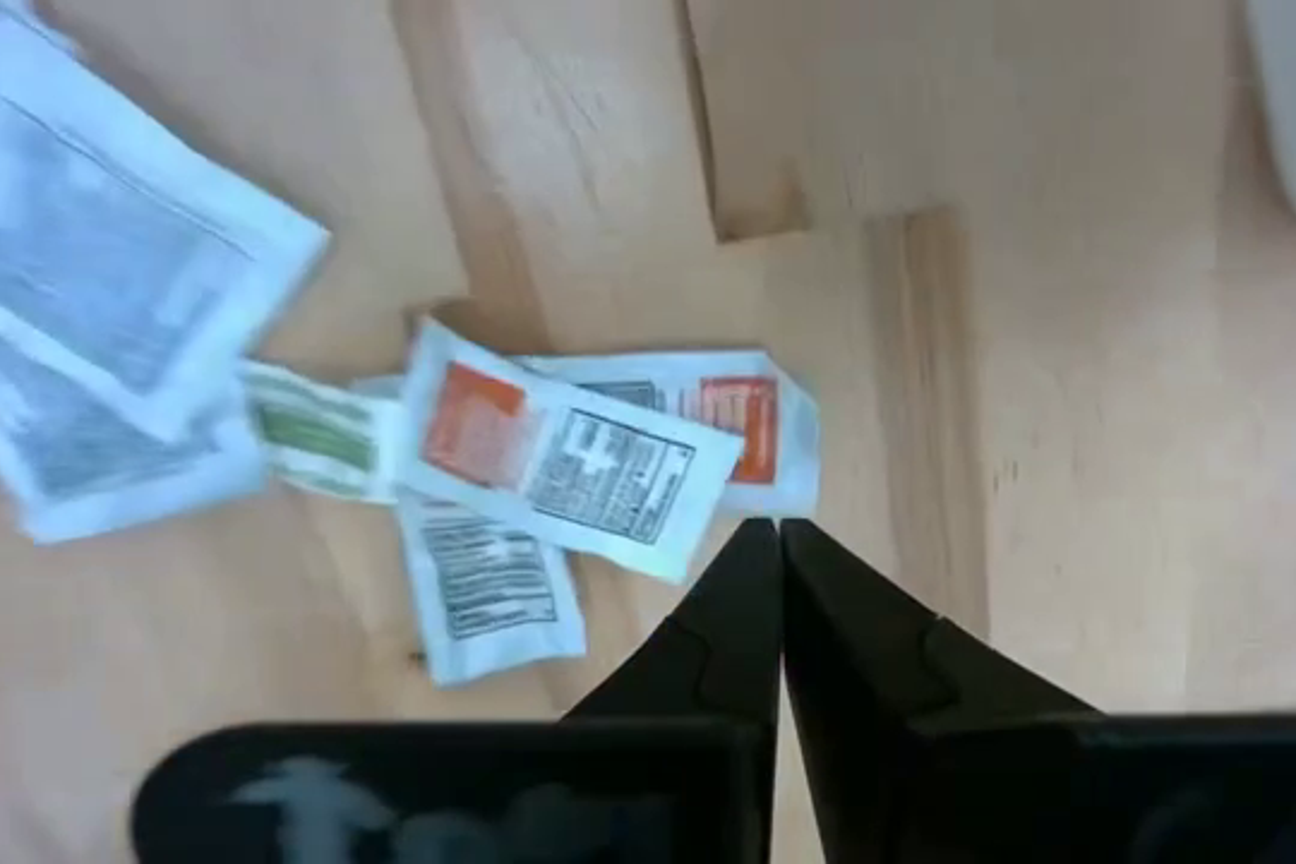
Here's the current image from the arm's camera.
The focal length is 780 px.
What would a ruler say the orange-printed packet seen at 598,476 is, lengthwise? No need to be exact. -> 6 centimetres.
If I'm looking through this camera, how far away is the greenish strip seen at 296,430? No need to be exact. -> 14 centimetres.
